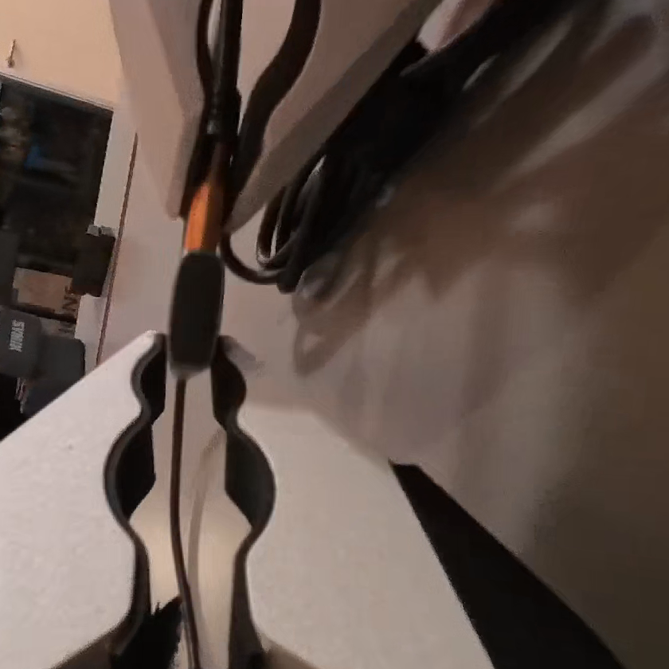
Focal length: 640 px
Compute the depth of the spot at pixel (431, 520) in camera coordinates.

0.089 metres

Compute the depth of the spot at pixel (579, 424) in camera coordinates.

0.119 metres

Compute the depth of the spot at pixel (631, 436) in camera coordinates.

0.111 metres

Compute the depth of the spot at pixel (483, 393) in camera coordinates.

0.138 metres

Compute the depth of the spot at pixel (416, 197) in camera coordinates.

0.175 metres

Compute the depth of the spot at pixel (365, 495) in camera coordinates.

0.091 metres

